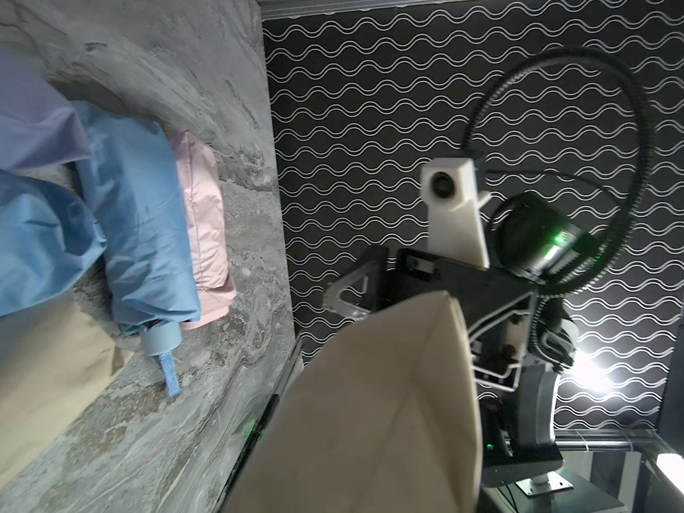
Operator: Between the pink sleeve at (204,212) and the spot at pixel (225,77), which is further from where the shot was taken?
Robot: the spot at pixel (225,77)
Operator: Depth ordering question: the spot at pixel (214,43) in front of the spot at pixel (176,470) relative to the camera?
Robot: no
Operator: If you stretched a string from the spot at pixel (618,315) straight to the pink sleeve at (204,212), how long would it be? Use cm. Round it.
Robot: 89 centimeters
